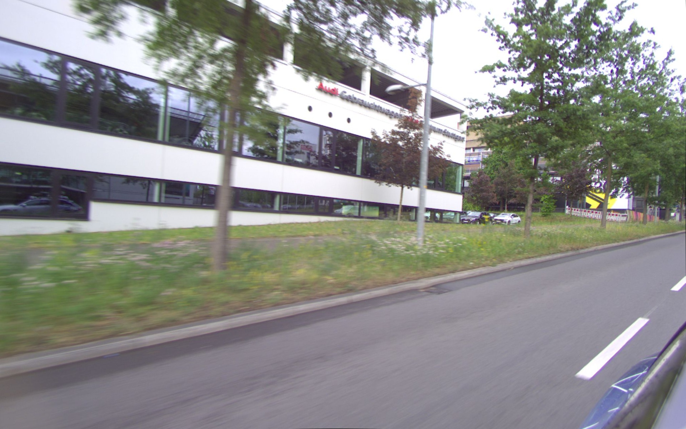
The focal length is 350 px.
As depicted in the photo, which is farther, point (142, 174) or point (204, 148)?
point (204, 148)

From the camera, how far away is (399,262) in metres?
8.20

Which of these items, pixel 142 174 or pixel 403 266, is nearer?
pixel 403 266

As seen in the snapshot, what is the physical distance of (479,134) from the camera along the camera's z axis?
16.0 metres

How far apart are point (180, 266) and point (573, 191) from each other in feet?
157

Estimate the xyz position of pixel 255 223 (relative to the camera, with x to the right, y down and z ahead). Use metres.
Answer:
(-4.23, 0.66, 18.11)

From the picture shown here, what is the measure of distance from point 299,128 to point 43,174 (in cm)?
1181

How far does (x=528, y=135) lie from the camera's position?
13.6 meters

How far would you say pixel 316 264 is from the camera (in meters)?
7.10

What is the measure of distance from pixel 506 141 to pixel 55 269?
54.6ft

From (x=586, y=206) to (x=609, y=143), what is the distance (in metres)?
35.8

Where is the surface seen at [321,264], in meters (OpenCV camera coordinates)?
(-0.34, 1.06, 7.22)

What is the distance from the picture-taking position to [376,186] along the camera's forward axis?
23847 mm

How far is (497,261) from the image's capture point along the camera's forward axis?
9607 mm

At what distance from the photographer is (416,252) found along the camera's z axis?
9222 millimetres

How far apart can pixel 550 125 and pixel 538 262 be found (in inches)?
217

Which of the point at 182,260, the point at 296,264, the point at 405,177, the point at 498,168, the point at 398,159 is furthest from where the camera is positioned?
the point at 498,168

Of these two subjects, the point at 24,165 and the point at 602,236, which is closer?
the point at 24,165

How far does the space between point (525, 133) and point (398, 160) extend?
6375 millimetres

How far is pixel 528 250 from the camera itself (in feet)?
37.5

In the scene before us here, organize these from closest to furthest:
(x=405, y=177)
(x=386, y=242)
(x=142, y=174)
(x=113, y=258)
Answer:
(x=113, y=258) → (x=386, y=242) → (x=142, y=174) → (x=405, y=177)

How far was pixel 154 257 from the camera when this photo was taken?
21.0 feet

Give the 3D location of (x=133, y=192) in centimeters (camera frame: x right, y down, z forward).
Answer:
(-1769, -150, 3066)
